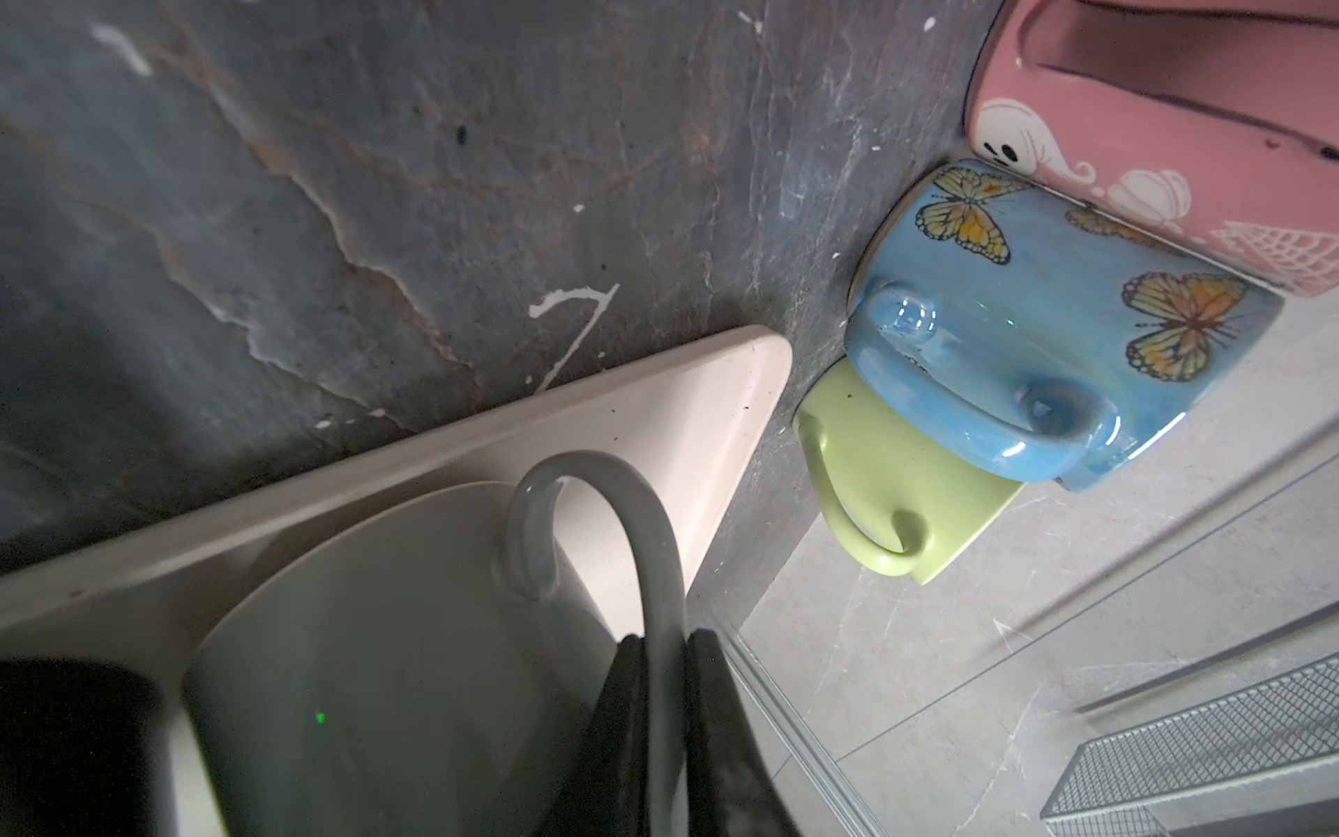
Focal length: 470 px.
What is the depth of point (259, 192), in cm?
6.7
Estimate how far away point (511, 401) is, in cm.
12.3
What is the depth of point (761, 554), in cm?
48.8
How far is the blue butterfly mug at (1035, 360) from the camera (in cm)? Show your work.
Physical size ≈ 10.0 cm
Edge pixels: (985, 469), (1103, 215)
Size in pixels = √((1103 - 985)² + (469 - 215)²) = 280 px
Distance = focal length · physical size / size in pixels = 470 · 10.0 / 280 = 16.8 cm
